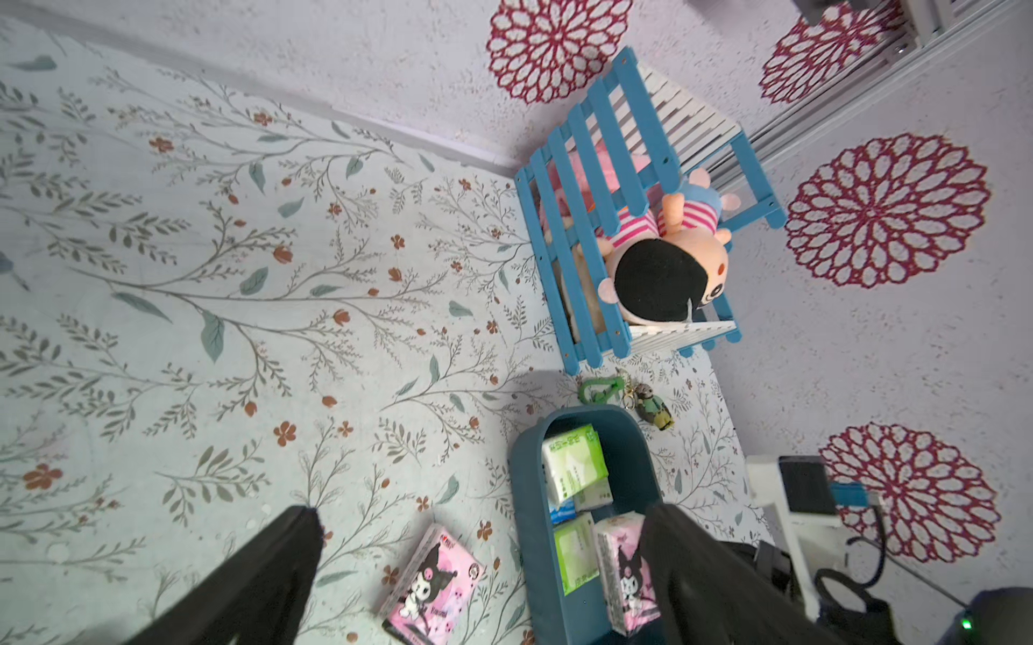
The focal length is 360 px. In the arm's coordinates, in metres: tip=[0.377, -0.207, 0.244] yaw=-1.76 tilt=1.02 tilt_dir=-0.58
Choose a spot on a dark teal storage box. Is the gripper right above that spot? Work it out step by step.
Dark teal storage box: at (561, 610)
Where the gripper would land: (324, 510)
Error right in the picture ≈ 0.187 m
Error up in the picture ≈ -0.071 m
Picture right, in the arm's axes = (cos(yaw), sin(yaw)) = (cos(-1.76), sin(-1.76)) = (-0.188, -0.982)
Picture up, in the arm's axes = (-sin(yaw), cos(yaw)) = (0.982, -0.188)
Move = error right × picture right + error up × picture up = 0.187 × (-0.188, -0.982) + (-0.071) × (0.982, -0.188) = (-0.105, -0.170) m
Goal = tip + move = (0.377, -0.207) + (-0.105, -0.170) = (0.272, -0.377) m
Distance to move = √((-0.105)² + (-0.170)²) = 0.200 m
Lined up (within 0.02 m)? 0.200 ≥ 0.02, so no
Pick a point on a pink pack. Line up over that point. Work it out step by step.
Pink pack: at (421, 610)
Where the gripper would land: (324, 510)
Error right in the picture ≈ 0.075 m
Error up in the picture ≈ -0.064 m
Picture right, in the arm's axes = (cos(yaw), sin(yaw)) = (cos(-1.76), sin(-1.76)) = (-0.188, -0.982)
Picture up, in the arm's axes = (-sin(yaw), cos(yaw)) = (0.982, -0.188)
Move = error right × picture right + error up × picture up = 0.075 × (-0.188, -0.982) + (-0.064) × (0.982, -0.188) = (-0.077, -0.062) m
Goal = tip + move = (0.377, -0.207) + (-0.077, -0.062) = (0.300, -0.269) m
Distance to move = √((-0.077)² + (-0.062)²) = 0.099 m
Lined up before the move (within 0.02 m)? 0.099 ≥ 0.02, so no
